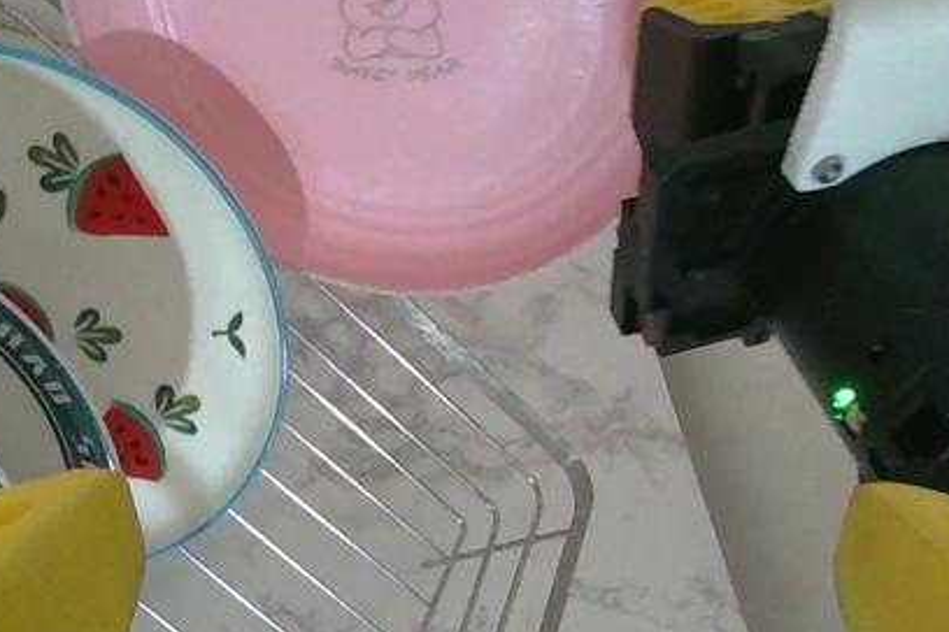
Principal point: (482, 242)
How far is the line-drawn bear from the fingertips along the camera's axes (x forward, y right, z up)? Express x, y, z in centimetres as the signed offset from the fingertips to it. 21.0, -3.2, 10.7
